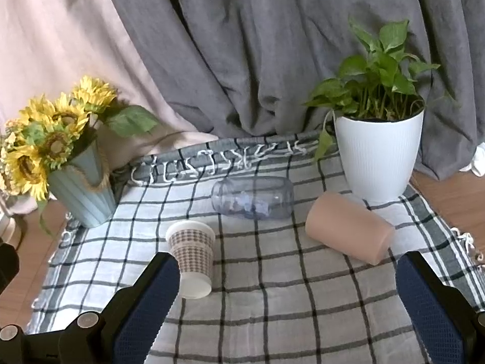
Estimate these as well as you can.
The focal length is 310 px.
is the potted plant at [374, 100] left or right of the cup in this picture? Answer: right
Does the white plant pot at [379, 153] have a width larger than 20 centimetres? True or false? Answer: false
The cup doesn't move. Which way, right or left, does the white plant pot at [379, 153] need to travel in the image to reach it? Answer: left
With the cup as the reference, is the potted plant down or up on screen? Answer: up
